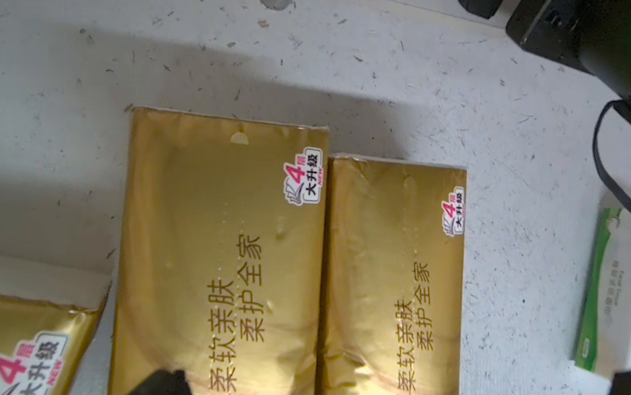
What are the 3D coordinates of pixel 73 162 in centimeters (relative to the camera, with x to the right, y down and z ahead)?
(-11.6, -1.8, 24.4)

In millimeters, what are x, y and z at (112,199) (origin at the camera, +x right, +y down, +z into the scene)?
(-100, -1, 250)

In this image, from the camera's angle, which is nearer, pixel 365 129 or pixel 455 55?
pixel 365 129

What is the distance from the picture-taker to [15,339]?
17.6 cm

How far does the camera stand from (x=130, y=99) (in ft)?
0.825

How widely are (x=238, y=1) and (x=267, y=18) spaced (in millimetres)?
18

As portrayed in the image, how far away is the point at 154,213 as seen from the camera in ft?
0.625

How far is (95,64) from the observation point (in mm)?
246

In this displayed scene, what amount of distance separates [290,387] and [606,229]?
12.62 inches

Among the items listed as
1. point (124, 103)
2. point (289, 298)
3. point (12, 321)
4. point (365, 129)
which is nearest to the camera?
point (12, 321)

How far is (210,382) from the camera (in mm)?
193

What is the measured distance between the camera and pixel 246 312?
19.7 centimetres

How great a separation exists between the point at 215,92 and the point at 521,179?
24.7cm

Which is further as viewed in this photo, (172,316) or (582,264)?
(582,264)

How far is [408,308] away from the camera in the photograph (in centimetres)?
22.3

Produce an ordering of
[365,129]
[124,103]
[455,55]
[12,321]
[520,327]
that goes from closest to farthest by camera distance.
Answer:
[12,321] < [124,103] < [365,129] < [455,55] < [520,327]

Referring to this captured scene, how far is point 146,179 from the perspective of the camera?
0.625ft

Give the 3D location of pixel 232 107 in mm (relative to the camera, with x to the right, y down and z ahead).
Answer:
(-46, -51, 268)

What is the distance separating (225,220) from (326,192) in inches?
1.96

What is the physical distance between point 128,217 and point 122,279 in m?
0.022

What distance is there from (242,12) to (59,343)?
18.0 centimetres

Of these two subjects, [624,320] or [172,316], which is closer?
[172,316]

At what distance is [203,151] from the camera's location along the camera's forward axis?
0.639 ft
